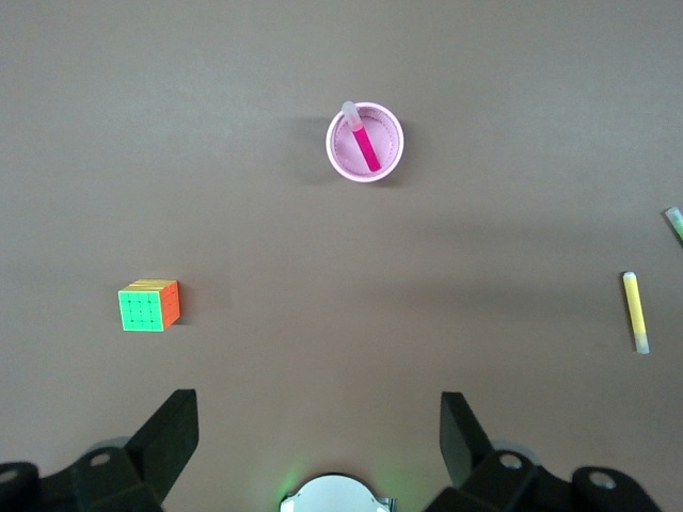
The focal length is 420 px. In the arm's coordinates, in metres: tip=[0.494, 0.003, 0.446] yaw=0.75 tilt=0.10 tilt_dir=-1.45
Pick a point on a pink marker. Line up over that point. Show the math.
Pink marker: pixel (352, 116)
Spot straight below the gripper: (354, 253)
Gap right in the picture ~ 0.005 m
Gap up in the picture ~ 0.171 m
Picture right, in the arm's axes = (cos(yaw), sin(yaw)) = (cos(0.75), sin(0.75)) = (0.732, 0.682)
Picture up, in the arm's axes = (-sin(yaw), cos(yaw)) = (-0.682, 0.732)
Move = gap right * picture right + gap up * picture up = 0.005 * (0.732, 0.682) + 0.171 * (-0.682, 0.732) = (-0.113, 0.129) m
Goal = tip + move = (0.494, 0.003) + (-0.113, 0.129) = (0.381, 0.132) m
Distance to move = sqrt((-0.113)**2 + 0.129**2) = 0.171 m
Lined up before the move (within 0.02 m)? 0.171 >= 0.02, so no
